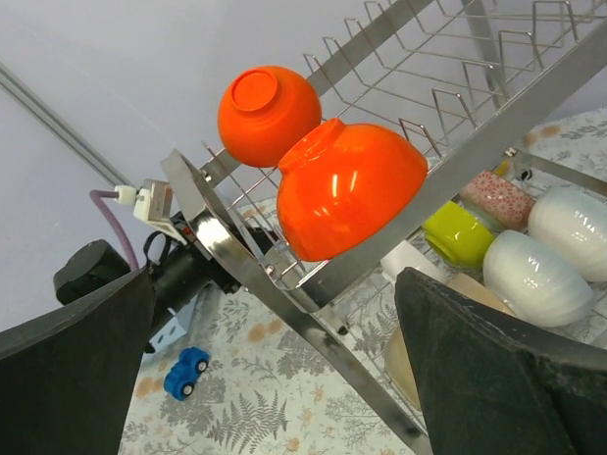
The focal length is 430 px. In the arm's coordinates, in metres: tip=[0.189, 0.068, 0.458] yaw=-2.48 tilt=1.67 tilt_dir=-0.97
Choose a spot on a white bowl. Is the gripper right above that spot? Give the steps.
White bowl: at (576, 225)
Where the gripper would land: below the image
Offset right in the image ≈ 0.154 m
Offset up in the image ≈ 0.214 m
Image right, in the arm's axes = (cos(yaw), sin(yaw)) = (cos(-2.48), sin(-2.48)) = (-0.789, -0.614)
Image up, in the arm's axes = (-sin(yaw), cos(yaw)) = (0.614, -0.789)
Move = offset right × image right + offset up × image up = 0.154 × (-0.789, -0.614) + 0.214 × (0.614, -0.789) = (0.010, -0.263) m
Goal = tip + move = (0.189, 0.068) + (0.010, -0.263) = (0.199, -0.195) m
Distance to move = √(0.010² + (-0.263)²) = 0.263 m
Lined up (within 0.02 m)? 0.263 ≥ 0.02, so no
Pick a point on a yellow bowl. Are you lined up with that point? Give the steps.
Yellow bowl: at (457, 236)
Where the gripper would land: below the image
Offset right in the image ≈ 0.045 m
Offset up in the image ≈ 0.278 m
Image right, in the arm's axes = (cos(yaw), sin(yaw)) = (cos(-2.48), sin(-2.48)) = (-0.789, -0.614)
Image up, in the arm's axes = (-sin(yaw), cos(yaw)) = (0.614, -0.789)
Move = offset right × image right + offset up × image up = 0.045 × (-0.789, -0.614) + 0.278 × (0.614, -0.789) = (0.135, -0.247) m
Goal = tip + move = (0.189, 0.068) + (0.135, -0.247) = (0.324, -0.179) m
Distance to move = √(0.135² + (-0.247)²) = 0.281 m
Lined up (within 0.02 m)? 0.281 ≥ 0.02, so no
